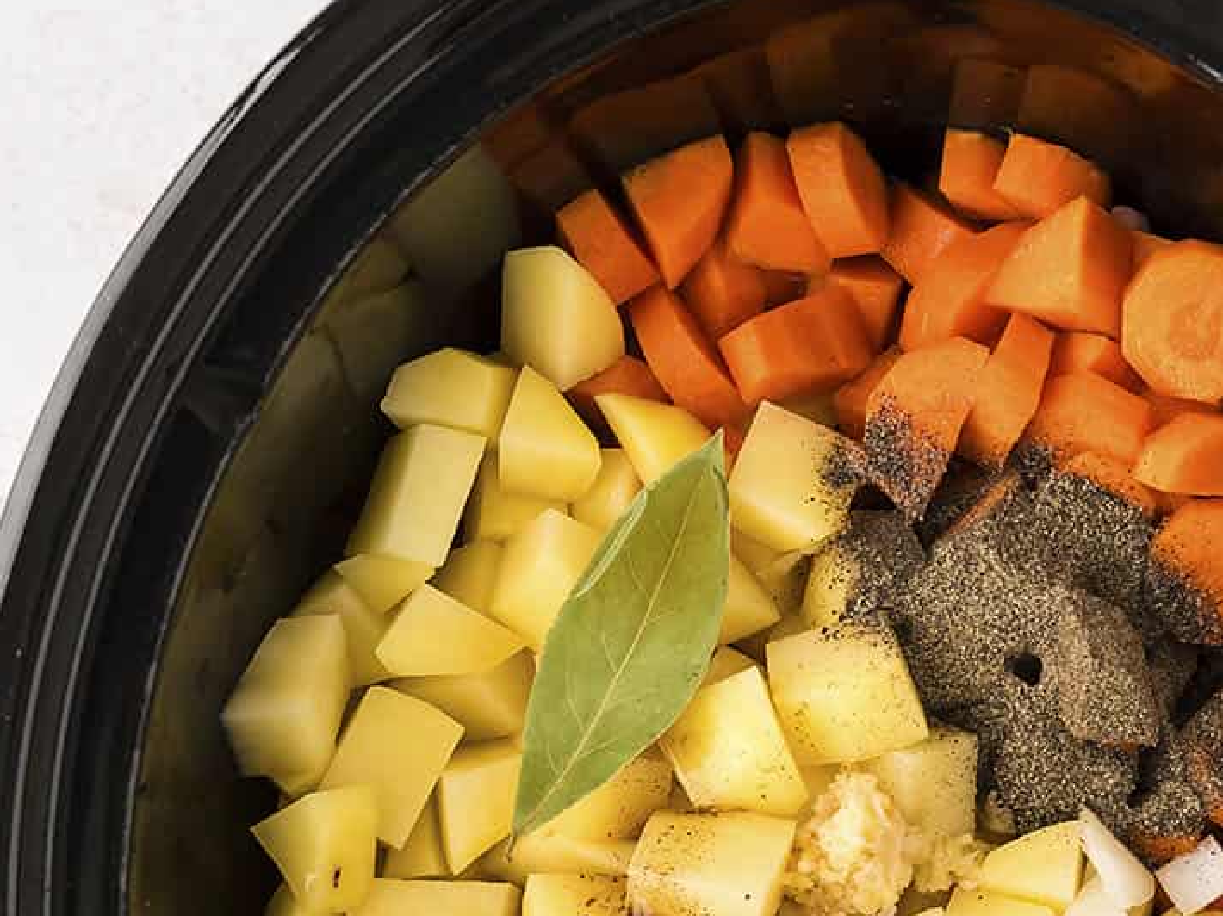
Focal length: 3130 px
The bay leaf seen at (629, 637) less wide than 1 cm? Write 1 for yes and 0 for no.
0

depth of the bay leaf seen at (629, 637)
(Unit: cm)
45.6 cm

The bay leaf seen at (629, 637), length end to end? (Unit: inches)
2.5 in

